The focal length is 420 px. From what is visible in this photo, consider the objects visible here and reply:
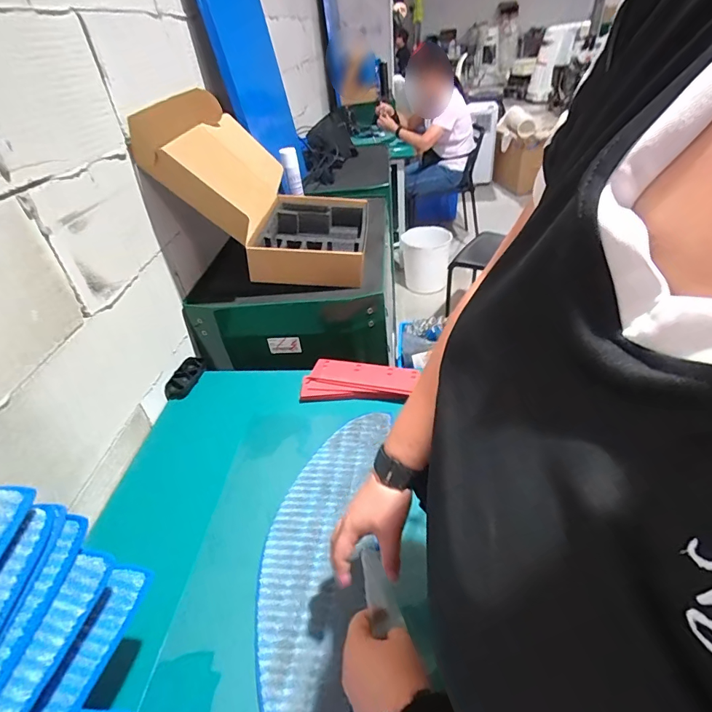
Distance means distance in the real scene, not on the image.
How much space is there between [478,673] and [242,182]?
49.76 inches

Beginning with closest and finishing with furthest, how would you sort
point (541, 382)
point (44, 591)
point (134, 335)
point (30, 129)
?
point (541, 382) < point (44, 591) < point (30, 129) < point (134, 335)

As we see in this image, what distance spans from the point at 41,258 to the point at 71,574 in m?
0.44

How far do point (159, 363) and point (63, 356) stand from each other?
0.863ft

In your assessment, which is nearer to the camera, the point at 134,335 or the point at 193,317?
the point at 134,335

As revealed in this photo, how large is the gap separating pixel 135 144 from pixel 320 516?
2.596 feet

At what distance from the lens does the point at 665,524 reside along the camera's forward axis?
4.97 inches

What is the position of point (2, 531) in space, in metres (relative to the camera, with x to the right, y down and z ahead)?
(-0.308, 0.153, 0.368)

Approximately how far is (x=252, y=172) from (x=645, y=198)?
121.4 centimetres

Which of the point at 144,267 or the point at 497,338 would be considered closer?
the point at 497,338

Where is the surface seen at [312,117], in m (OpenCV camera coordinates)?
(-0.267, -1.468, 2.600)

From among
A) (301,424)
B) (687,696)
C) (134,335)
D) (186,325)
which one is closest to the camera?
(687,696)

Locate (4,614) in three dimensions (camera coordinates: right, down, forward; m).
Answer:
(-0.297, 0.219, 0.356)

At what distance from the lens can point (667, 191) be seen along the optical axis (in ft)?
0.54

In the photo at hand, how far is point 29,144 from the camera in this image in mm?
611

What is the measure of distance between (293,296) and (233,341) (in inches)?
8.87

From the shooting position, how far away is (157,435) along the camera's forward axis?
84.0 cm

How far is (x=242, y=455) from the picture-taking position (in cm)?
85.9

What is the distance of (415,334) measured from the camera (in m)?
1.77

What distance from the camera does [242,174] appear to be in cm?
119.3

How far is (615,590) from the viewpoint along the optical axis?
13.1cm

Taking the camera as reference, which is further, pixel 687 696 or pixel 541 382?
pixel 541 382

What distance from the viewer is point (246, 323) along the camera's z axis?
102.3cm
